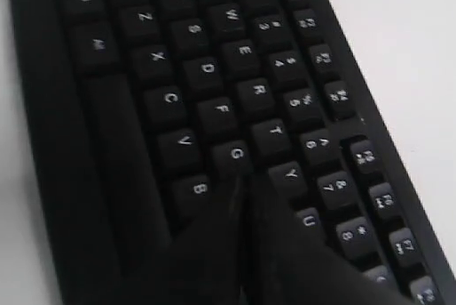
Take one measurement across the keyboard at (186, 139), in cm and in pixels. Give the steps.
Physical span ≈ 14.6 cm
Opposite edges: (34, 159), (379, 114)
Apparent span = √((379 - 34)² + (159 - 114)²) = 348 px
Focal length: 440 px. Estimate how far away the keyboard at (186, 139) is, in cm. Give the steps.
Distance from the camera = focal length · physical span / apparent span = 440 · 14.6 / 348 = 18.5 cm
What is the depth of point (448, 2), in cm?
27.7
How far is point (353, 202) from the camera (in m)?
0.181
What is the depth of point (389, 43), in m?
0.251
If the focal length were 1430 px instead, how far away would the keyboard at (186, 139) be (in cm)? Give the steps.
Distance from the camera = focal length · physical span / apparent span = 1430 · 14.6 / 348 = 60.0 cm
